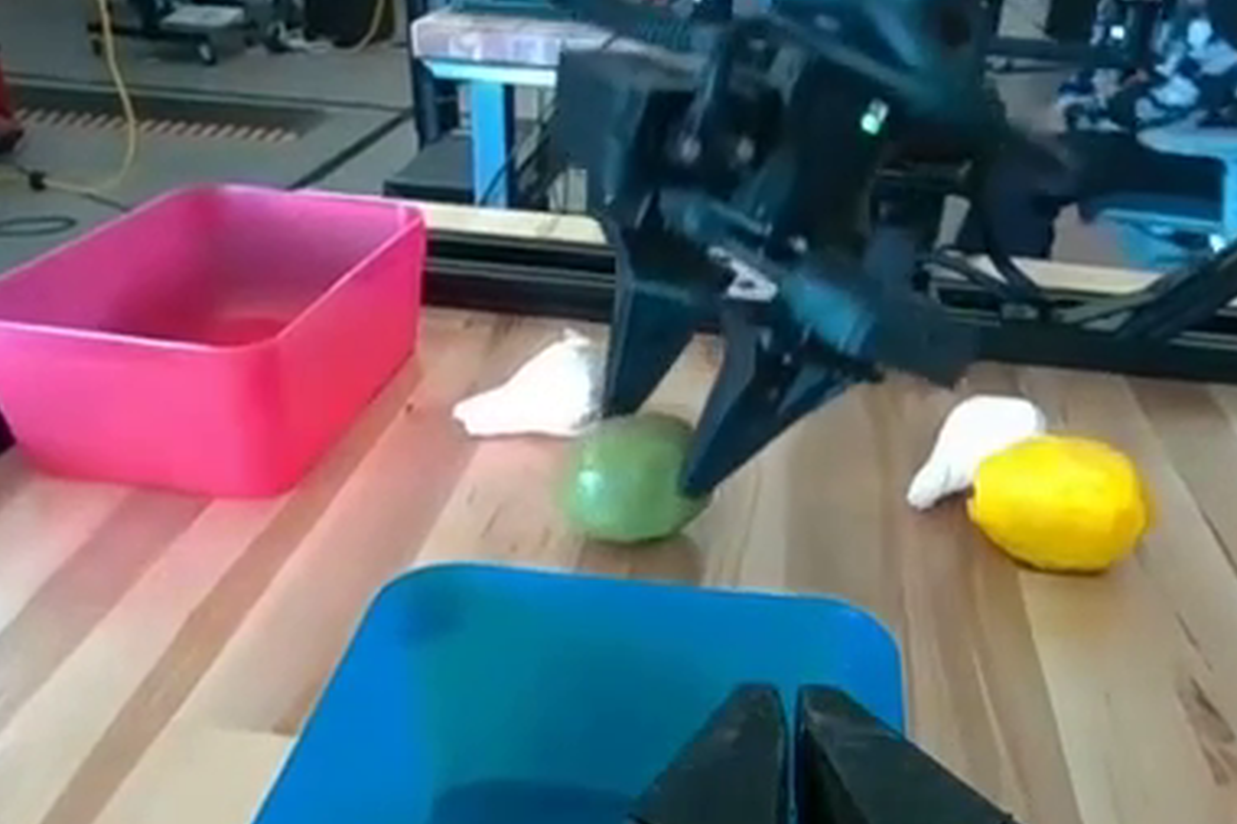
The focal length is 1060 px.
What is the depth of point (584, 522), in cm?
39.9
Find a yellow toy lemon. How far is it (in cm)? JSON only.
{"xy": [1059, 509], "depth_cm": 38.5}
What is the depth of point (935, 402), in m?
0.520
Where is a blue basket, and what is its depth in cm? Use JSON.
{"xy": [532, 682], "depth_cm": 28.0}
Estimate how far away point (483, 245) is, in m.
0.623
